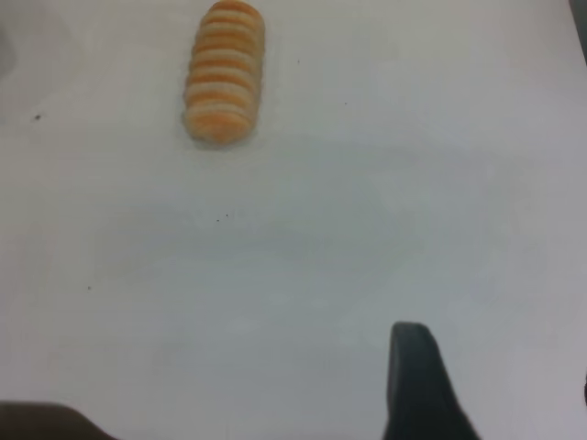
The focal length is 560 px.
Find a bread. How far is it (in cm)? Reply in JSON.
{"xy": [223, 84], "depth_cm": 46.8}
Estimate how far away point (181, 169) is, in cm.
48.3
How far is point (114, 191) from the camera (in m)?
0.471
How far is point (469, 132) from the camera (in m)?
0.511
